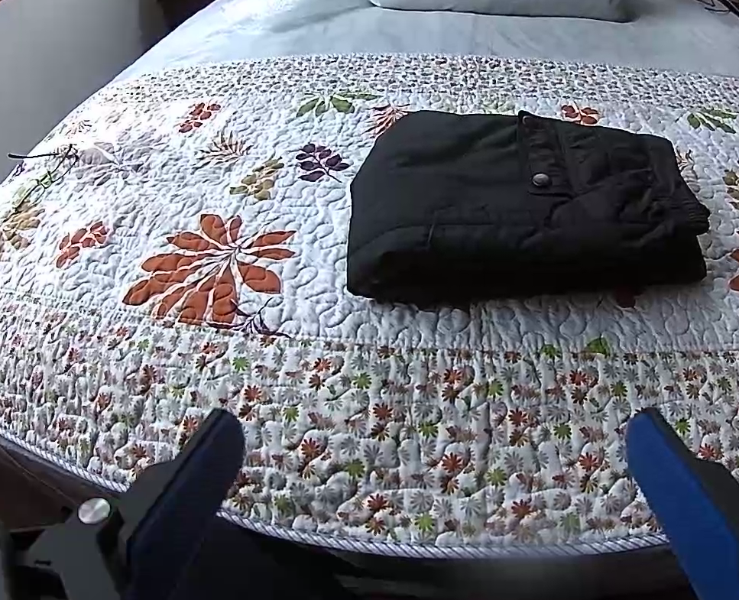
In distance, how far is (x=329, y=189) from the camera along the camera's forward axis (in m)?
0.538

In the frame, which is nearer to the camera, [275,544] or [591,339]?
[275,544]

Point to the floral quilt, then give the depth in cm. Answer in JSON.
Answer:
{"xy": [203, 364], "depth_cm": 38.1}

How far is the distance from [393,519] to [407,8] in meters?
1.096

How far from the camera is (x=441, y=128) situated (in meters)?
0.461

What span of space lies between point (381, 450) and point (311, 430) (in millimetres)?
54

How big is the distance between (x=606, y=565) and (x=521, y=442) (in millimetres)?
122

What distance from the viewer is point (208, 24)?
42.28 inches

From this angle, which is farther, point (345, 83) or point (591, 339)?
point (345, 83)

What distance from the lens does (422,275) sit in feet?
1.214

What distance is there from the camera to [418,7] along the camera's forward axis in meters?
0.967

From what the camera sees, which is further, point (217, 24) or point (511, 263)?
point (217, 24)

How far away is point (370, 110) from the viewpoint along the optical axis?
0.668 meters

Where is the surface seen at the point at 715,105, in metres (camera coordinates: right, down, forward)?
(0.592, -0.343, 0.599)

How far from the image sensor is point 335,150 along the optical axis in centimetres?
59.5

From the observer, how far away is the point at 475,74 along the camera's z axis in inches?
29.03

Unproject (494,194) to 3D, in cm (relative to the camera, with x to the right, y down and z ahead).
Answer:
(10.4, -9.0, 38.0)

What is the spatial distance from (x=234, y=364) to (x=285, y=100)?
499 mm
